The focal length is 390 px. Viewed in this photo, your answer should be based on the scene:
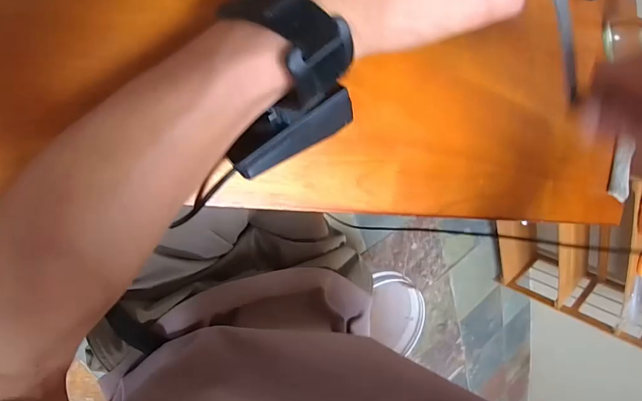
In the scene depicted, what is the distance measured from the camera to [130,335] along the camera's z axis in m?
0.318

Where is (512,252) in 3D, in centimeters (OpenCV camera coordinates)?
(83.5, 21.8, 155.9)

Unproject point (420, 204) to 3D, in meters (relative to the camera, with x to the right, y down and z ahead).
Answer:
(0.077, 0.003, 0.298)

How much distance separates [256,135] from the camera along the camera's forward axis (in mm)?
189

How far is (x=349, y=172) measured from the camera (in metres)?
0.260

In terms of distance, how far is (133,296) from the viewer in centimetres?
32.6

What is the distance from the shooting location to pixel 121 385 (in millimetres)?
313

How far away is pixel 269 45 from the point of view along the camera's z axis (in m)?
0.145

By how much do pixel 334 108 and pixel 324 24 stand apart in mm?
59

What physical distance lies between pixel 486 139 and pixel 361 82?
140 mm

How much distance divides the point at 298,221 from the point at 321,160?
214 millimetres

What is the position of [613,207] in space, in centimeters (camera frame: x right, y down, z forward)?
(49.5, 0.5, 53.0)

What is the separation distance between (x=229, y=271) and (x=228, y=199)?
0.175 metres

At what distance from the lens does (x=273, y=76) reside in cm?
15.6

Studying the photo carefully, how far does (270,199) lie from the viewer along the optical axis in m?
0.236

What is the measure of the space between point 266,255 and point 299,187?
184 mm

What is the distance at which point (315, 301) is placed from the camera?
0.408 meters
